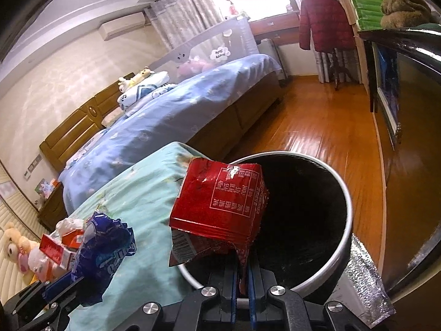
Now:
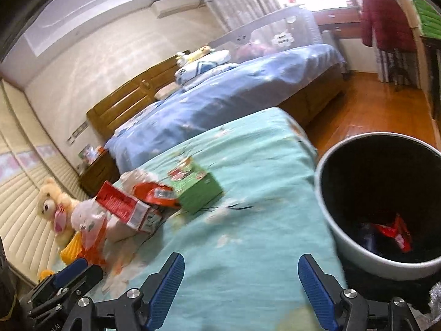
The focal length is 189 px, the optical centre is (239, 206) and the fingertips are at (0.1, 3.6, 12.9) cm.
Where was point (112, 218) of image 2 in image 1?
[52, 261]
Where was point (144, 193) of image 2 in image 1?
[69, 240]
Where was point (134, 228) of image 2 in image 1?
[64, 269]
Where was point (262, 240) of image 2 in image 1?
[129, 275]
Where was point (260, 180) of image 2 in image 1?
[137, 224]
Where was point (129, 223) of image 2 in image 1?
[61, 265]
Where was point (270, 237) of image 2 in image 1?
[133, 273]
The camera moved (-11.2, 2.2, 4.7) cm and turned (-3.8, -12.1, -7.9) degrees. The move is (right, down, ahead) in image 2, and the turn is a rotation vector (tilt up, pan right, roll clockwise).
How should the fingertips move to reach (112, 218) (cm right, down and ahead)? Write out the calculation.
Match in image 1: (52, 261)
Lens distortion: too large to triangulate
Depth by eye ≈ 25.9 cm
Right of the camera ≈ -20.7 cm
Down from the camera ≈ 2.0 cm
Offset = (right, down, depth) - fingertips = (-20.7, 2.0, 25.9) - (0.1, 3.6, 12.9) = (-20.8, -1.6, 13.0) cm
Between the fingers? no
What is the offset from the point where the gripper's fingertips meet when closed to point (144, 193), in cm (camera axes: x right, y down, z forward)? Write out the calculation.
Match in image 1: (69, 240)
Lens distortion: too large to triangulate
Depth by eye ≈ 22.4 cm
Right of the camera ≈ -12.4 cm
Down from the camera ≈ -1.6 cm
Offset = (right, down, depth) - fingertips = (-12.4, -1.6, 22.4) - (0.1, 3.6, 12.9) = (-12.5, -5.2, 9.5) cm
Between the fingers? no
